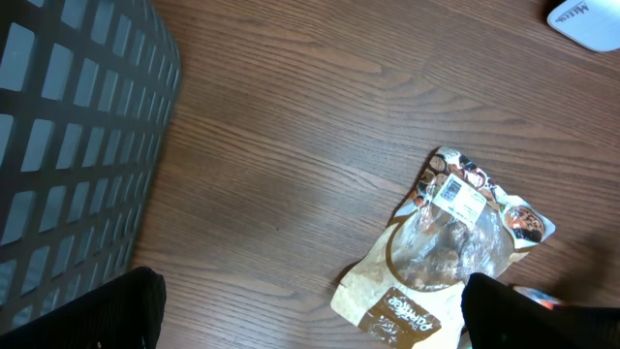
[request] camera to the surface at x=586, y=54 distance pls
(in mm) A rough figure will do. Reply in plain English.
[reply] I'd say 376 millimetres.
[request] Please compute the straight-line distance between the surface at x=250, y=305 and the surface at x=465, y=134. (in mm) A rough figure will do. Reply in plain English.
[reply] I'd say 328 millimetres.
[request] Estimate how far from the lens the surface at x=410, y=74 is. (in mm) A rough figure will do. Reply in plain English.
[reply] Looks like 368 millimetres.
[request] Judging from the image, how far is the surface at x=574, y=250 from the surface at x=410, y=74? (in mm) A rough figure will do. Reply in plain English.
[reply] They're about 301 millimetres apart.
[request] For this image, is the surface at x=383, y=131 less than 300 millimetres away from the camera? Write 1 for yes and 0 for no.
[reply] 0
